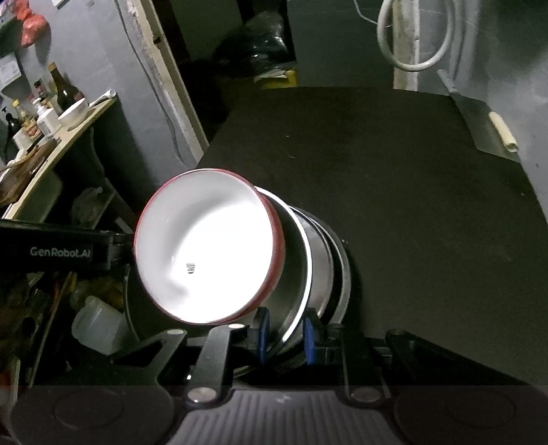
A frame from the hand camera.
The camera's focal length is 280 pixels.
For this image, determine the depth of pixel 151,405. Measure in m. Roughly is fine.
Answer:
Approximately 0.05 metres.
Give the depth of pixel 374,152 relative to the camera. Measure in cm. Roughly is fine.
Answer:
About 35 centimetres from the camera.
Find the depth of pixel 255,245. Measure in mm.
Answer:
144 millimetres from the camera.
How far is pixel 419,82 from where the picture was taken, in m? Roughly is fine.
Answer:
About 0.62 metres from the camera.
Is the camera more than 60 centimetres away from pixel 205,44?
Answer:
yes
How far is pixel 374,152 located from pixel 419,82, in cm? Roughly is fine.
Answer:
It's about 48 centimetres.
